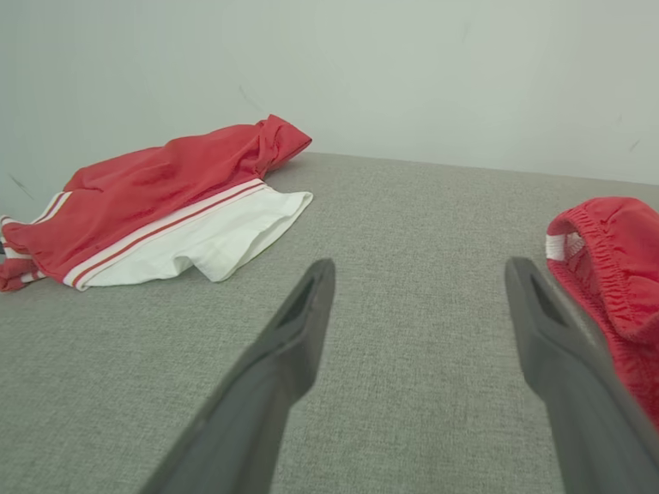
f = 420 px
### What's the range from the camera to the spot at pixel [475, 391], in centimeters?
About 20.0 centimeters.

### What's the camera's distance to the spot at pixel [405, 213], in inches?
About 13.6 inches.

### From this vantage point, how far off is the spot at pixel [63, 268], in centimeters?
About 31.5 centimeters.

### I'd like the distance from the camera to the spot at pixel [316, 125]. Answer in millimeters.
About 653 millimeters.

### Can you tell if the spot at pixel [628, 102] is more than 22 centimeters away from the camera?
Yes.

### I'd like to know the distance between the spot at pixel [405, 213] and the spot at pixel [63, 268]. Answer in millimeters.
About 246 millimeters.

